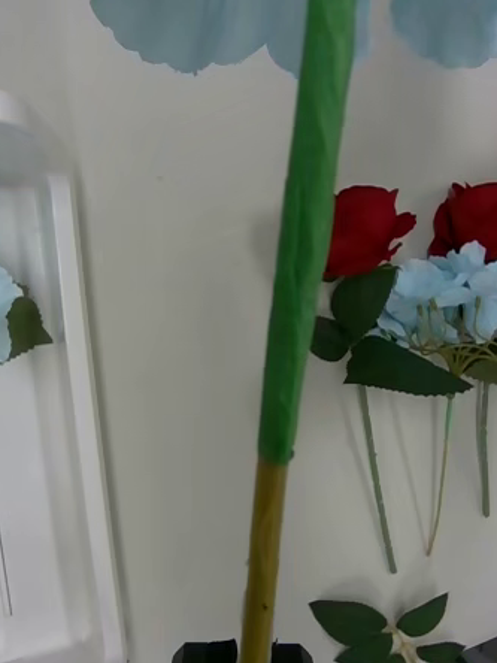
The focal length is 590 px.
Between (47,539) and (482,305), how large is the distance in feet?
1.151

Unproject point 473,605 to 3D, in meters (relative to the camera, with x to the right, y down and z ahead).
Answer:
(0.224, 0.272, 0.563)

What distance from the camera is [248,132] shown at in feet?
1.464

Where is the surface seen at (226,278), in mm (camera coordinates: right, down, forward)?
(-17, -39, 445)

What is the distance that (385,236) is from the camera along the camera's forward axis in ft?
1.398

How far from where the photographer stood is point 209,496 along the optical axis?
449 mm

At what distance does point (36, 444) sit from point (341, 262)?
0.806 ft

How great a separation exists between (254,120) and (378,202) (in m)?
0.114

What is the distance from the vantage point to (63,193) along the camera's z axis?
0.360 m

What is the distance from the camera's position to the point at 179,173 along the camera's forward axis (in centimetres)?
42.8

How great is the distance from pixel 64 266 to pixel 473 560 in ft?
1.538

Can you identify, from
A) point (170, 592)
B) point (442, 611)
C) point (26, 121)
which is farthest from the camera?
point (442, 611)

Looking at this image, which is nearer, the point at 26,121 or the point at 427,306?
the point at 26,121

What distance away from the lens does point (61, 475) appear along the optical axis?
39.6 centimetres

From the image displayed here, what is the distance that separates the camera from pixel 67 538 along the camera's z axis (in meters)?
0.398

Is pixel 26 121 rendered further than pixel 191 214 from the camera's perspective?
No

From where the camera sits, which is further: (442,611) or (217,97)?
(442,611)

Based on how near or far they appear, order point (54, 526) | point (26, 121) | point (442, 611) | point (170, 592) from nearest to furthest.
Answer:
point (26, 121)
point (54, 526)
point (170, 592)
point (442, 611)

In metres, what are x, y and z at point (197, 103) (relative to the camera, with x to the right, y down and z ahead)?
(-0.036, -0.163, 0.430)

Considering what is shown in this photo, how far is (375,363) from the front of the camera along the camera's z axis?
1.399 feet

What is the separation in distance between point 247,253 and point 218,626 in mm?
299

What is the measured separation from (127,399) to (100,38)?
24.7 cm

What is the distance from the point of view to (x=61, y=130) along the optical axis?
396mm
